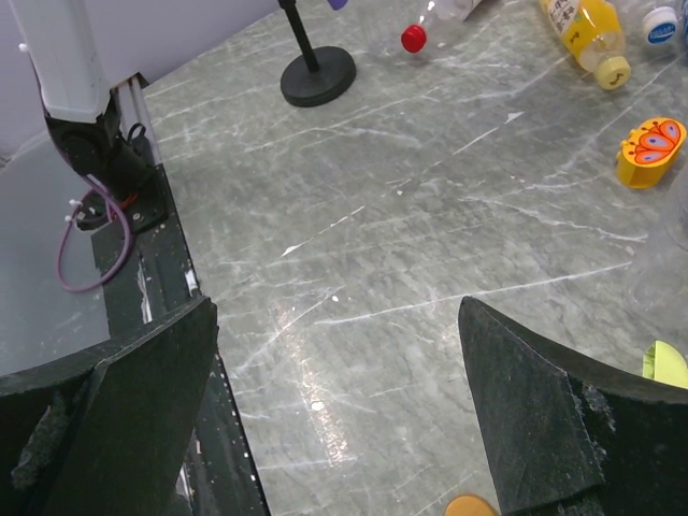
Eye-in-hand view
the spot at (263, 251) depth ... 49.3 centimeters
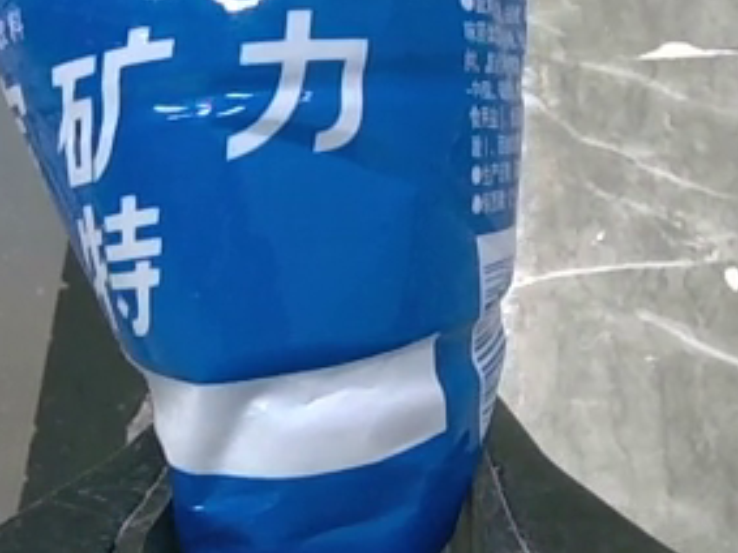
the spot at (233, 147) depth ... 8.8 centimeters
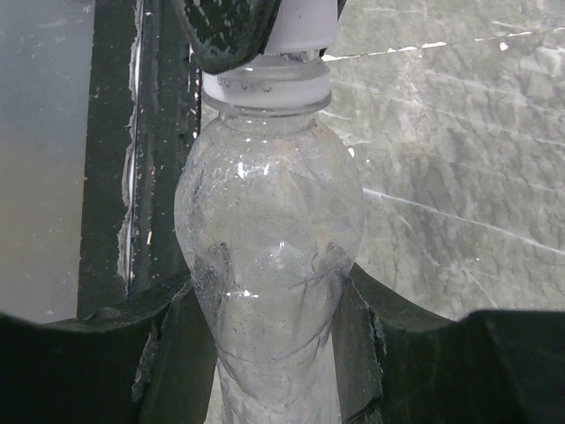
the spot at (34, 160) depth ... 34.8 centimeters
